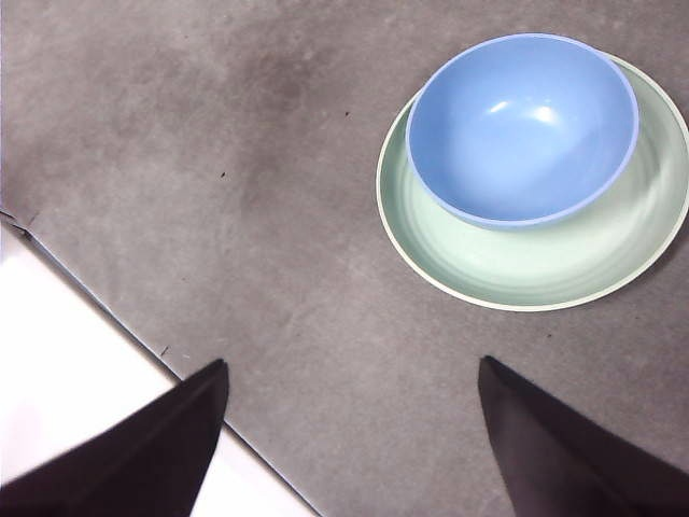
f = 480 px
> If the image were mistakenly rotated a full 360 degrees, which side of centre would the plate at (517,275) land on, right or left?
right
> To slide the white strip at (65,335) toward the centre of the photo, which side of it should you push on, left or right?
left
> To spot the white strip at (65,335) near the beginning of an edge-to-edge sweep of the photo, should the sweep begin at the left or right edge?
left
